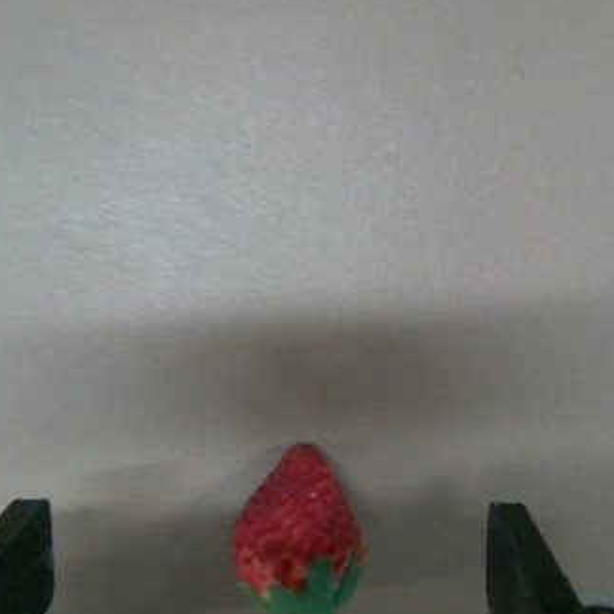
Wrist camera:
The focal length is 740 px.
Question: What's the depth of the red strawberry in this frame? Round it.
Answer: 16 cm

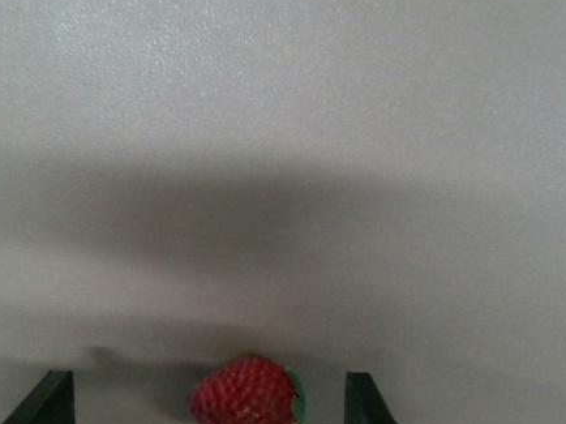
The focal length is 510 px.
Question: What's the depth of the red strawberry in this frame? Round it.
Answer: 16 cm

